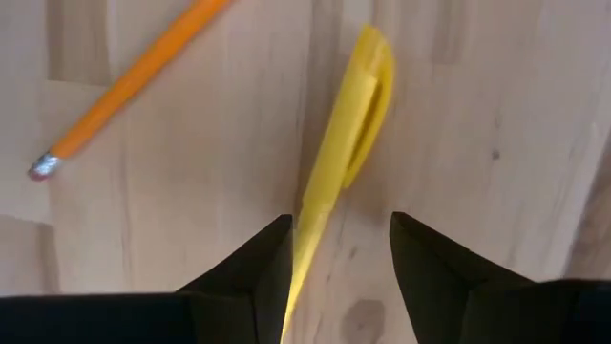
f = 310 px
(1) After a 180-degree roll of the camera about its lens axis, is the yellow pen at (344, 143) pictured to the right or left of the orange pencil at (125, 87)?
Solution: left
(2) A speaker who always confuses left and right asks for 'the left one' of the orange pencil at (125, 87) and the yellow pen at (344, 143) in this picture. Which do they actually want, the yellow pen at (344, 143) or the orange pencil at (125, 87)?
Solution: the yellow pen
